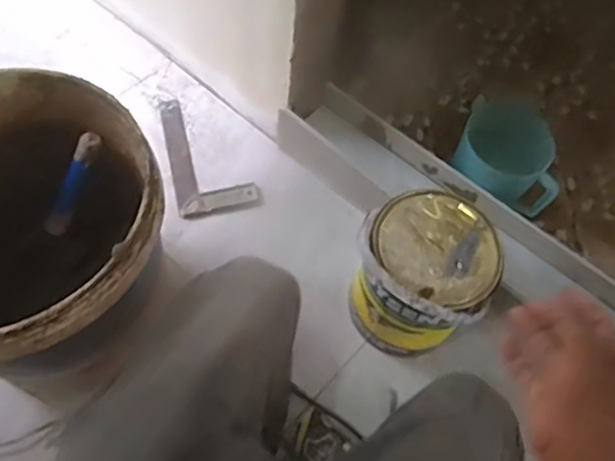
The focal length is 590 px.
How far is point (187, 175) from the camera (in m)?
0.999
